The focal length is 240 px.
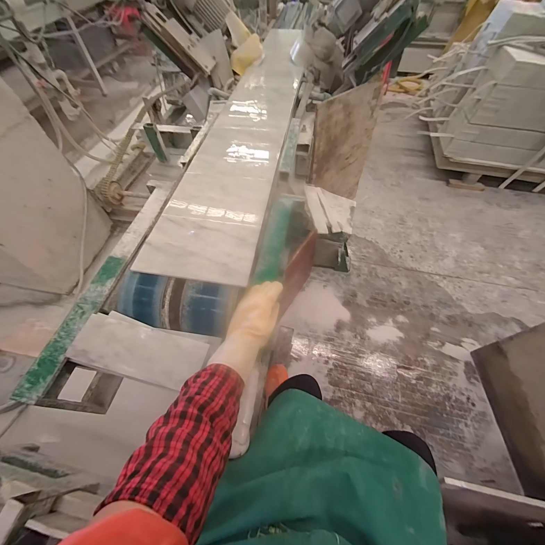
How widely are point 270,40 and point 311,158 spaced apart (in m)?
0.957

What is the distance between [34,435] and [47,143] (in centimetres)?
132.5

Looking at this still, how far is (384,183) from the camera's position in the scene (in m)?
1.902

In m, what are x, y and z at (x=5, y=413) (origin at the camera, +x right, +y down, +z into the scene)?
(-1.152, 0.609, 1.042)

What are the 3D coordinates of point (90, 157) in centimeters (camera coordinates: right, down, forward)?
(-158.5, -100.0, 209.9)

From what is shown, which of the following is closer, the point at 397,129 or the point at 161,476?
the point at 161,476

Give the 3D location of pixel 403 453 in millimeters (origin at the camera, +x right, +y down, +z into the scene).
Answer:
(262, 363, 483)

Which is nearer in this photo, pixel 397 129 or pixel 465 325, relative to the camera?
pixel 465 325

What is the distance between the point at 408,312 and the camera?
4.378ft

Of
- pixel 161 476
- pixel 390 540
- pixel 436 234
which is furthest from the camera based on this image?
pixel 436 234

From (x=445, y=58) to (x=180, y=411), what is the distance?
2.892 m

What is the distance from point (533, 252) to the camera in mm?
1475

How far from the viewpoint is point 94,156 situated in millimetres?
2096

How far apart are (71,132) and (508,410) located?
10.356 ft

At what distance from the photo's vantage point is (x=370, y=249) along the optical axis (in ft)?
5.127

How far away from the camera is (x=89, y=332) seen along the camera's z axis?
21.44 inches

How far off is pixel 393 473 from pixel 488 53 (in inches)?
88.02

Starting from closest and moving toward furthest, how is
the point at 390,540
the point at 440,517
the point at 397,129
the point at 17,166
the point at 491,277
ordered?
the point at 390,540 < the point at 440,517 < the point at 17,166 < the point at 491,277 < the point at 397,129

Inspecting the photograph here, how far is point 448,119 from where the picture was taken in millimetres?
1699

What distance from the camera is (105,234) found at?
1562 millimetres

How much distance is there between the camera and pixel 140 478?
22.1 centimetres

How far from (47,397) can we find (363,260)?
4.889 feet
